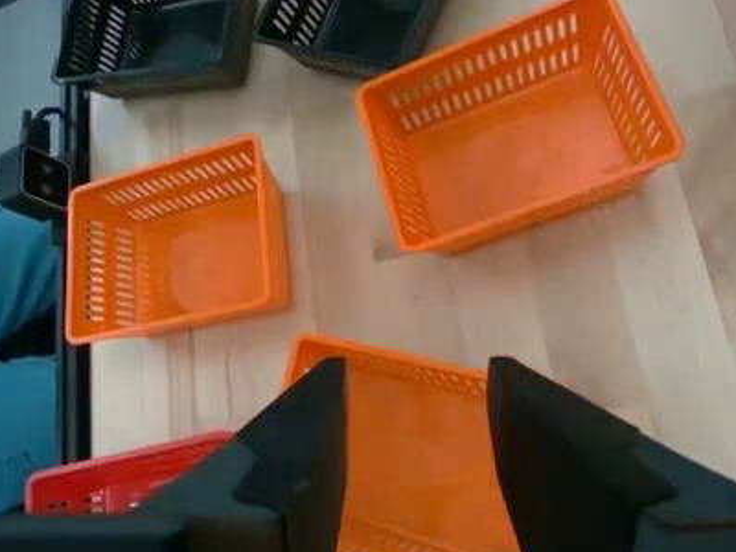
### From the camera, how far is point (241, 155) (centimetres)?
I'd say 40.6 centimeters.

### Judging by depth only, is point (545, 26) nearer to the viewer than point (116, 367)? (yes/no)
yes

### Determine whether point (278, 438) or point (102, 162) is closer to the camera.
Going with point (278, 438).

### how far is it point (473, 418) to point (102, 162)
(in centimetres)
Around 37.5 centimeters, point to point.

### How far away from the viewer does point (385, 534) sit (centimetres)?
The depth is 35.2 centimeters.

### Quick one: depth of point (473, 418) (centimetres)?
35.2 centimeters from the camera.

